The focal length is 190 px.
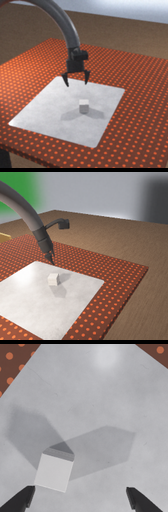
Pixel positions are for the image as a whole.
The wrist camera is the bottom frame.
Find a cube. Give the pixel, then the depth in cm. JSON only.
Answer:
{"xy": [54, 469], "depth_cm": 23.5}

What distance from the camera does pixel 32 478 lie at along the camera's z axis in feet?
0.91

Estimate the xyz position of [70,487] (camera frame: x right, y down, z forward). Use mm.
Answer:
(-20, 85, 277)

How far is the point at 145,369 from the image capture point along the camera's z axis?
0.27 meters

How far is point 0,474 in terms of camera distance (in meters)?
0.28

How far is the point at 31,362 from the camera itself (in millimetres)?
266

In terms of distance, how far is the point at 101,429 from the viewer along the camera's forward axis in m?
0.27

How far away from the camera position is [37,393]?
0.27 m

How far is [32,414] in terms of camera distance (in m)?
0.27

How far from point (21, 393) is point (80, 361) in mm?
97

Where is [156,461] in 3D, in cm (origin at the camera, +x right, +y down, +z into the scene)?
(10.3, 4.8, 27.7)

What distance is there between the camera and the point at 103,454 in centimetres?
27.5
